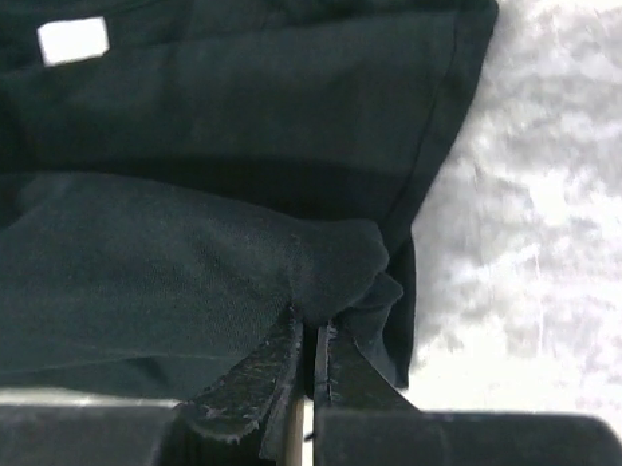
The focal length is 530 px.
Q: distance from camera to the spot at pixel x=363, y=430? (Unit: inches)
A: 1.3 in
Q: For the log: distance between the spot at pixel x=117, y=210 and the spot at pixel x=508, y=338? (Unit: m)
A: 0.204 m
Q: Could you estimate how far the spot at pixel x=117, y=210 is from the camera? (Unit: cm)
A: 17.6 cm
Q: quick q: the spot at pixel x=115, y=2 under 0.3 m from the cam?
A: yes
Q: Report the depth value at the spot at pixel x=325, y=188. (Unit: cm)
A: 23.8 cm
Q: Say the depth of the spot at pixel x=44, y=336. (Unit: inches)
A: 7.1 in
